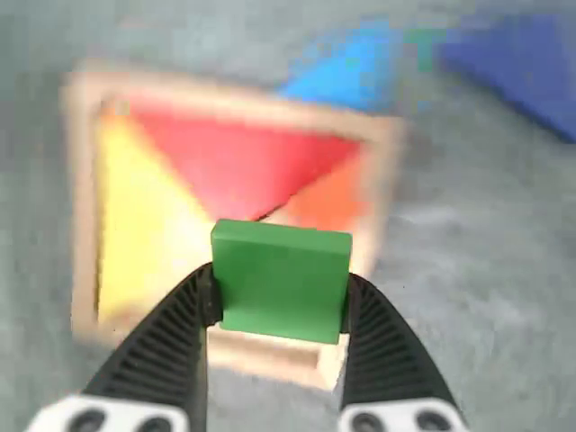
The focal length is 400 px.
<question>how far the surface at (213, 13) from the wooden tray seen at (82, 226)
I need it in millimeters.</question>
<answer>101 millimetres</answer>
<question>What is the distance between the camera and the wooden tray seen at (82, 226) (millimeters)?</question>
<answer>170 millimetres</answer>
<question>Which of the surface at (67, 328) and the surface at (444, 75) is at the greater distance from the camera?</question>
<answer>the surface at (67, 328)</answer>
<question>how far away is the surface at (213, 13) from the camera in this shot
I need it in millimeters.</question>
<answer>155 millimetres</answer>
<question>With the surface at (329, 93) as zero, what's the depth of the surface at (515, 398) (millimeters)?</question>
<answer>30 millimetres</answer>
